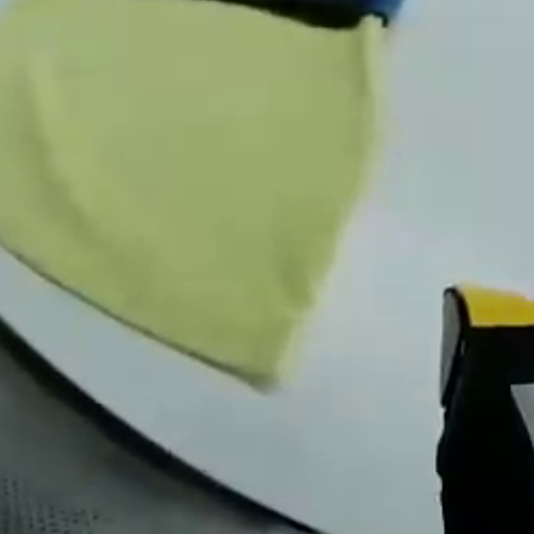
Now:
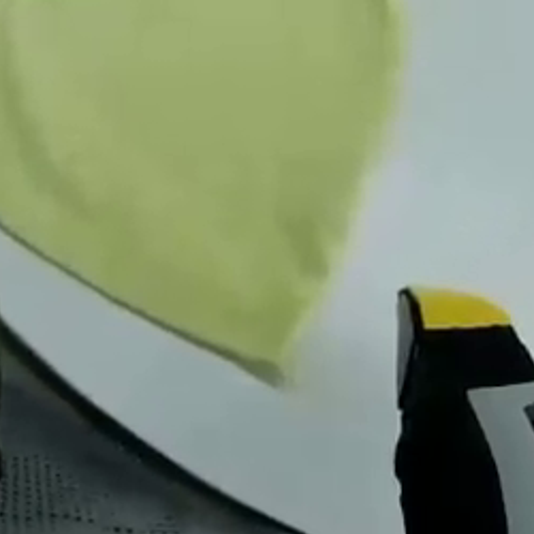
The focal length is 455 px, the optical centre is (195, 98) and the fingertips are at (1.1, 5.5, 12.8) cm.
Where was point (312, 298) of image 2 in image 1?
[300, 323]
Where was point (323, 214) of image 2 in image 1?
[308, 254]
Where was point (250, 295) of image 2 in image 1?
[244, 320]
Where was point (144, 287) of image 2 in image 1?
[149, 310]
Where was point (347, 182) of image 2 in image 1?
[329, 228]
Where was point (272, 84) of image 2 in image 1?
[265, 146]
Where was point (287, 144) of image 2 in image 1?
[278, 196]
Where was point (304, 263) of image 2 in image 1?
[291, 294]
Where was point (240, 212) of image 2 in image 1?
[237, 252]
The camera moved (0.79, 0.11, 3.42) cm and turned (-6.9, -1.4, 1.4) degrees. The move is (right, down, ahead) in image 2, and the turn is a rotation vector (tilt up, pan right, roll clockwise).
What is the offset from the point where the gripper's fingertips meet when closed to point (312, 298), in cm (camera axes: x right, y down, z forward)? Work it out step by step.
Same point in image 1: (300, 323)
Lens distortion: too large to triangulate
Estimated depth ≈ 14.4 cm
Right of the camera ≈ 4.1 cm
Down from the camera ≈ 7.0 cm
Offset = (right, down, depth) - fingertips = (4.1, 7.0, 14.4) - (1.1, 5.5, 12.8) = (3.0, 1.5, 1.6) cm
If I closed now, would that point be between the fingertips? no
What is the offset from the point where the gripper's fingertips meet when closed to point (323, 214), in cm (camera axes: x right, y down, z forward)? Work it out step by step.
Same point in image 1: (308, 254)
Lens distortion: too large to triangulate
Estimated depth ≈ 16.4 cm
Right of the camera ≈ 4.9 cm
Down from the camera ≈ 4.4 cm
Offset = (right, down, depth) - fingertips = (4.9, 4.4, 16.4) - (1.1, 5.5, 12.8) = (3.8, -1.1, 3.6) cm
If I closed now, would that point be between the fingertips? no
